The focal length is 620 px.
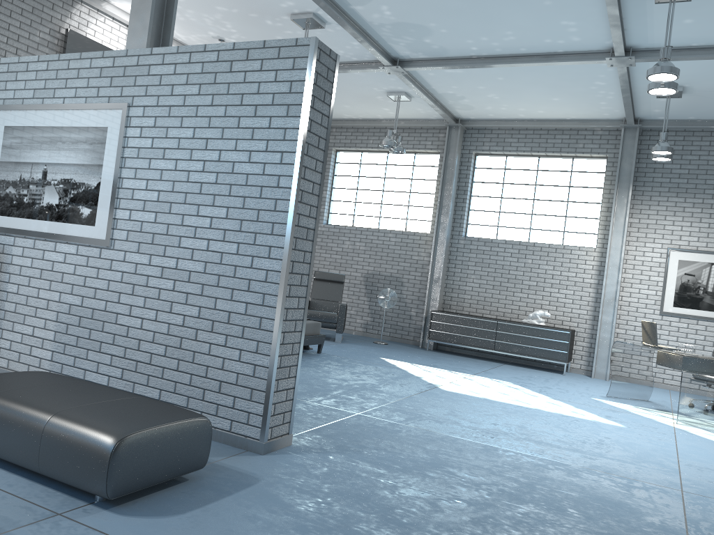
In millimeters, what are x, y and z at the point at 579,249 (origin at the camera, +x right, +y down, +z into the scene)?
(3550, -295, 9886)

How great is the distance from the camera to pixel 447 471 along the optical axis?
12.4 ft

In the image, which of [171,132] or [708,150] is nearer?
[171,132]

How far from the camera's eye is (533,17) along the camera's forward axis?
21.0 feet

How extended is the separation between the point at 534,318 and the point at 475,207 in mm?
2275

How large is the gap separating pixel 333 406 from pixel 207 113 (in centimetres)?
259

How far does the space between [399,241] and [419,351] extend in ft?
7.20

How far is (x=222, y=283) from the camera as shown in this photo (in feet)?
12.7

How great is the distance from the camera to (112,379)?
422 cm

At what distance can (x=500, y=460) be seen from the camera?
4190mm

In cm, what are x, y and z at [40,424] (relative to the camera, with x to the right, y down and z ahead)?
(-142, 71, 277)

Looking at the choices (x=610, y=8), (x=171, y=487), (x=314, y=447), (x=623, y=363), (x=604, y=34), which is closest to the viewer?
(x=171, y=487)

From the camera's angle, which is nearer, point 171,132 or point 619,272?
point 171,132

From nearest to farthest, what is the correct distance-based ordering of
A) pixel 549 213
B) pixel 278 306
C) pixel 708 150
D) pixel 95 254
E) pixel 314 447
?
pixel 278 306 → pixel 314 447 → pixel 95 254 → pixel 708 150 → pixel 549 213

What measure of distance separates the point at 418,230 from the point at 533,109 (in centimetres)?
296

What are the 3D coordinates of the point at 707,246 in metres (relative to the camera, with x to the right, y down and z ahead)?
(5.16, -0.30, 9.10)

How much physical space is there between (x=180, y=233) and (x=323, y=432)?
1.68 m

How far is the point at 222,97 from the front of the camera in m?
3.96

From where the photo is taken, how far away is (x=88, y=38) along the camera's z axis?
7292mm

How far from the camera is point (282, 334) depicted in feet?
12.2

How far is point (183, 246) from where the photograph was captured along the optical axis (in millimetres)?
4022

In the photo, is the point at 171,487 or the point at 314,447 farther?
the point at 314,447

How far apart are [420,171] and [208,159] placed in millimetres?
7779
